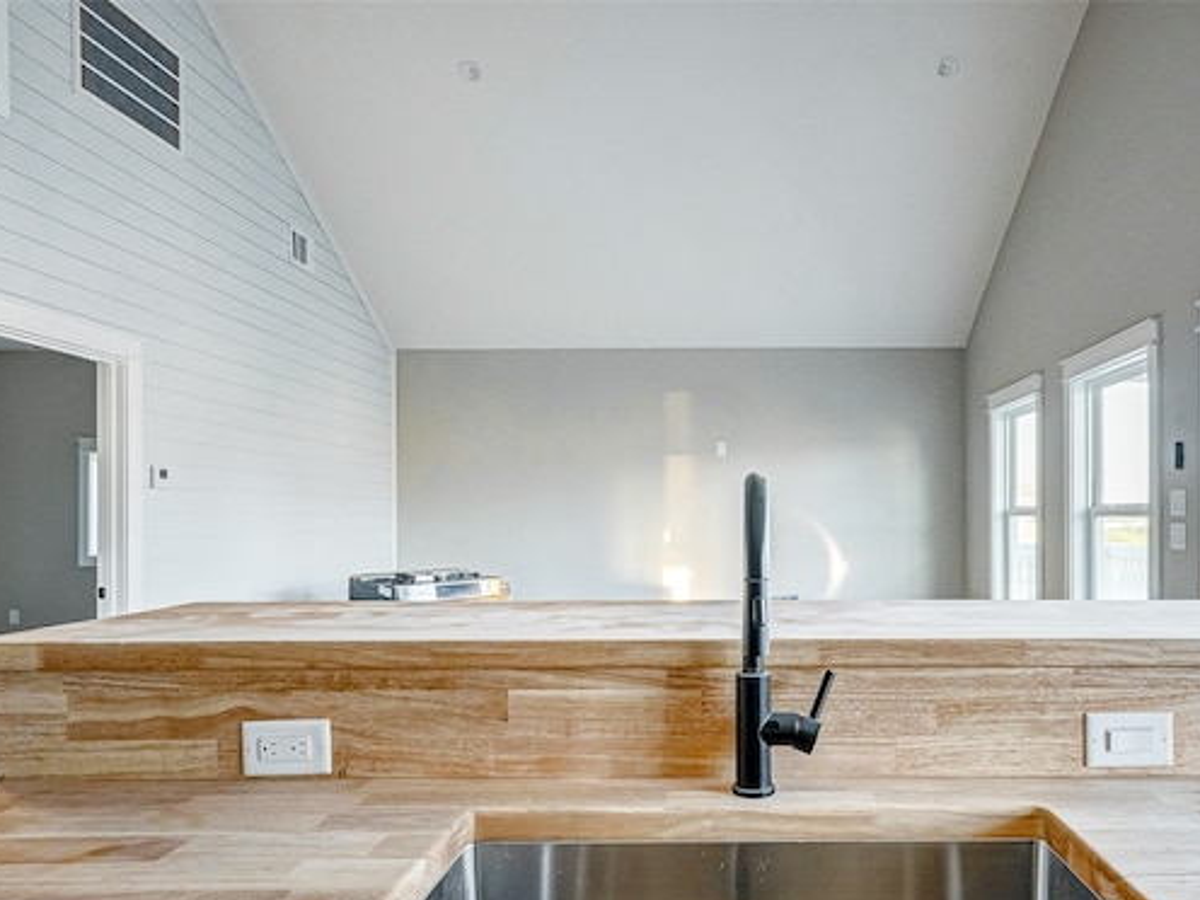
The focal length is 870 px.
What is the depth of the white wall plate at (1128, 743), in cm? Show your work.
Endpoints: (1084, 740), (1174, 740)
Actual size ≈ 10.4 cm
Size in pixels = 1174 - 1084 = 90 px
Depth = focal length * actual size / size in pixels = 870 * 10.4 / 90 = 100.5 cm
